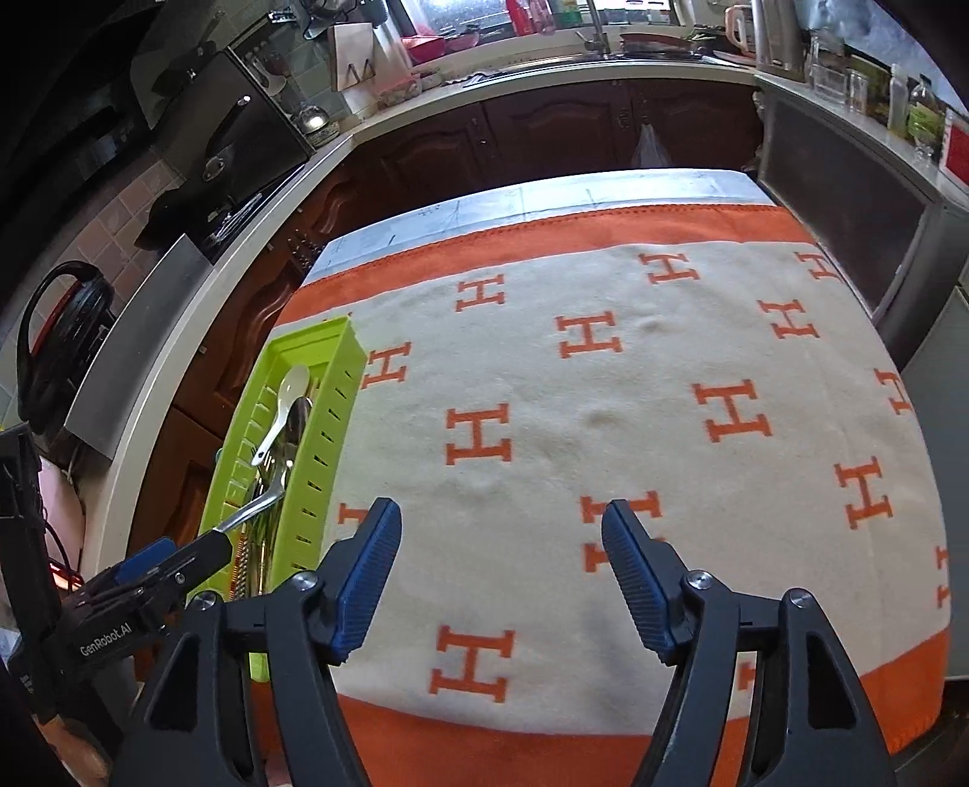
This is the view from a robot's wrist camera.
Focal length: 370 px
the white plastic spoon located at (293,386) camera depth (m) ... 0.33
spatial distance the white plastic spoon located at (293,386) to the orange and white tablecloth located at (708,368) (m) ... 0.37
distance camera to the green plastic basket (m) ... 0.28
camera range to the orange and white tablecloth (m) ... 0.23
